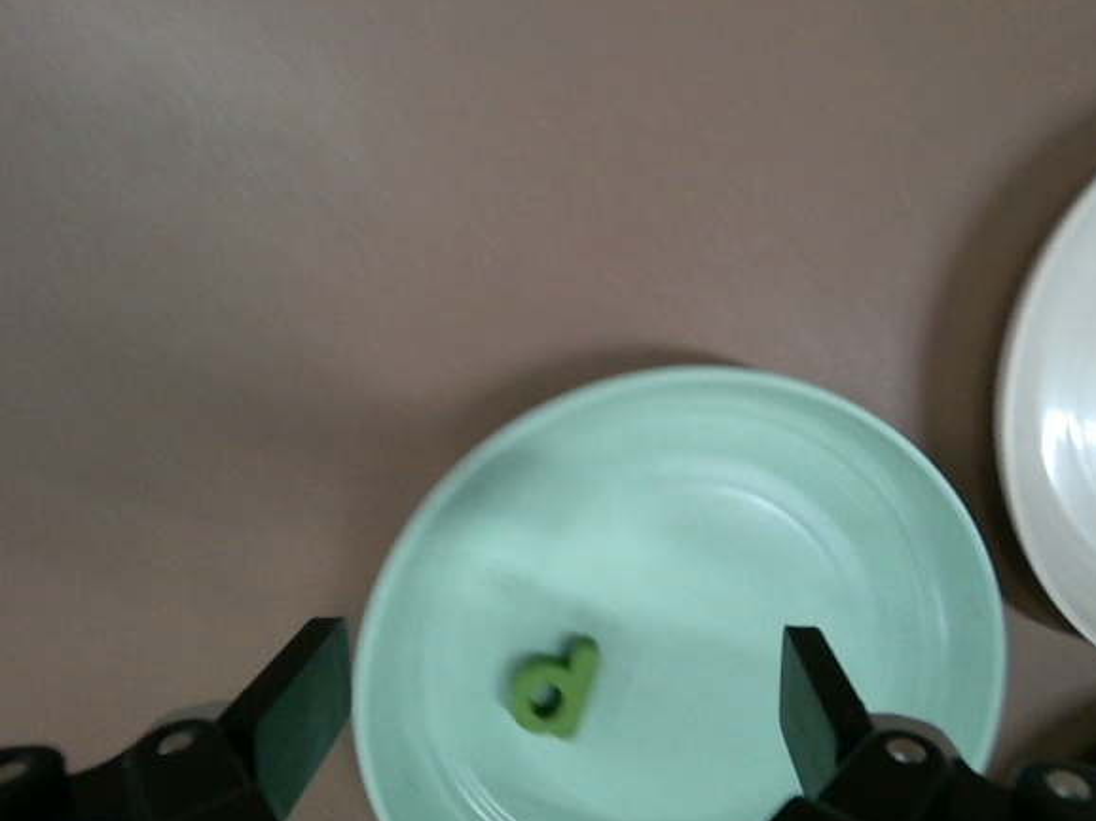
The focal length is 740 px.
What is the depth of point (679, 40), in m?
0.218
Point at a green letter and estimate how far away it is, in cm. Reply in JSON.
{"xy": [552, 685], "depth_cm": 23.3}
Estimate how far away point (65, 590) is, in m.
0.218
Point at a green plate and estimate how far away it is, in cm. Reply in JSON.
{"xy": [759, 526], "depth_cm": 23.7}
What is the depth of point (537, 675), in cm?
22.7
